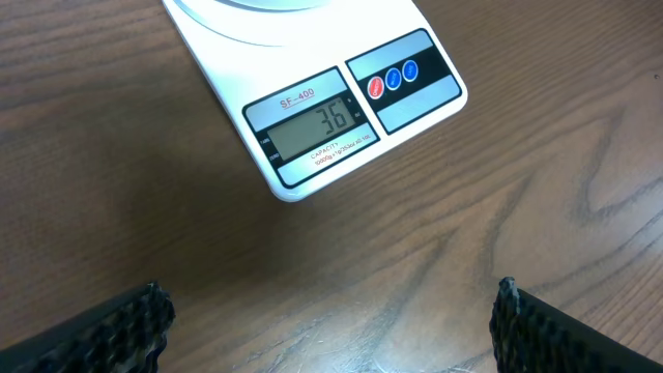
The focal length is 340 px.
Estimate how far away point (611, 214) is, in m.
0.240
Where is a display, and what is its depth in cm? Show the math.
Pixel: (327, 119)
Opposite edges: (275, 146), (347, 110)
Size in the image = sqrt((347 - 275)^2 + (146 - 110)^2) = 80 px
Physical size ≈ 5.0 cm
Distance from the camera = focal length * physical size / size in the image = 340 * 5.0 / 80 = 21.2 cm
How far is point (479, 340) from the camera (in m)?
0.199
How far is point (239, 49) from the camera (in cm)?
20.3
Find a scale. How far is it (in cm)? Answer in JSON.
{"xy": [335, 79], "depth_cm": 21.1}
